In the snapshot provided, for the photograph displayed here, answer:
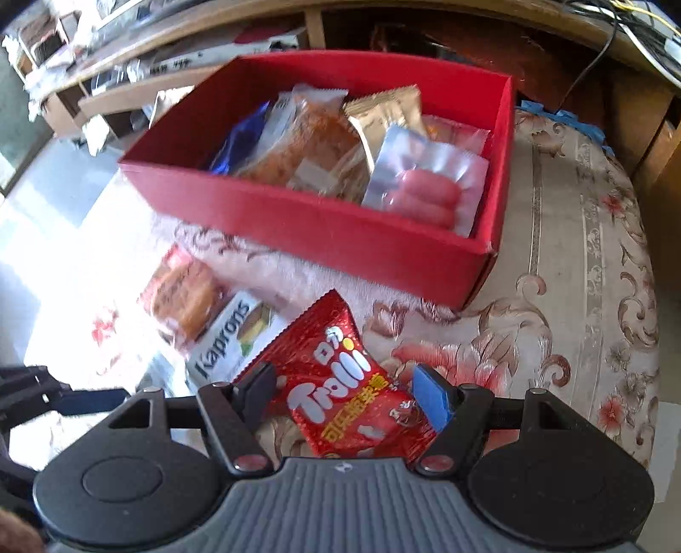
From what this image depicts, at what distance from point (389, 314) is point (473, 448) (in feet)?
0.424

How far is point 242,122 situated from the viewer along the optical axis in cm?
23.7

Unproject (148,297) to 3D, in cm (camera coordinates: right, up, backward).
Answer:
(-13.9, -0.1, -19.6)

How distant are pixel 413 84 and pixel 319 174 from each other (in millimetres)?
128

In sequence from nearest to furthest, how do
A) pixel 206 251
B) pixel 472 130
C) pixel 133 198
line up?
pixel 472 130 → pixel 206 251 → pixel 133 198

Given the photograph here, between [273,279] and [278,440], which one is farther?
[273,279]

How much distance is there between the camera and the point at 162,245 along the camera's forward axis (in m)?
0.240

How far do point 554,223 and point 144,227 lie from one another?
0.352 metres

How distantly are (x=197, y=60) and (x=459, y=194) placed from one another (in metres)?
0.443

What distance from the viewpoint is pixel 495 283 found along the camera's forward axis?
0.187 meters

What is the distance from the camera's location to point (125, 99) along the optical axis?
16.24 inches

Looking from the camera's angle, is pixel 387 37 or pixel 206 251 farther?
pixel 387 37

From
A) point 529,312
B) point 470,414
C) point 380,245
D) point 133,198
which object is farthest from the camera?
point 133,198

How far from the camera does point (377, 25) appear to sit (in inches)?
10.73

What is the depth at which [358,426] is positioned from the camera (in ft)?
0.437

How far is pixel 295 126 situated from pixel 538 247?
0.196 m

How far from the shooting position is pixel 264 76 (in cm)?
27.5

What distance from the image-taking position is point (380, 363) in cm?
17.8

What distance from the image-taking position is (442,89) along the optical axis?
22.1 cm

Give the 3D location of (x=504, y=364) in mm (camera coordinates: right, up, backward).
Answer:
(94, -40, -166)

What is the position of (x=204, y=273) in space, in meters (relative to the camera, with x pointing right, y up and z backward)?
(-0.092, 0.015, -0.195)

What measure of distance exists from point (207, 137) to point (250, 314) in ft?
0.696

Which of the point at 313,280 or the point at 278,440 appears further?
the point at 313,280
